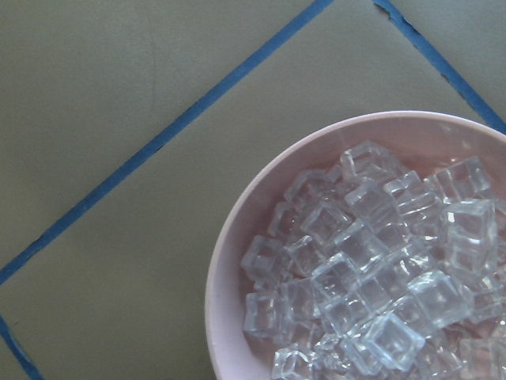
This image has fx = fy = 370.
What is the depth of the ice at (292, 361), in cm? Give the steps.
Physical size: about 2.4 cm
Edges: (273, 361), (311, 361)
Size in the image = 311 - 273 = 38 px
Depth = focal length * physical size / size in the image = 370 * 2.4 / 38 = 23.4 cm
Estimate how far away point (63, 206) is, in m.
0.30
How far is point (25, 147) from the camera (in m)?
0.31
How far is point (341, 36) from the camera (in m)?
0.29
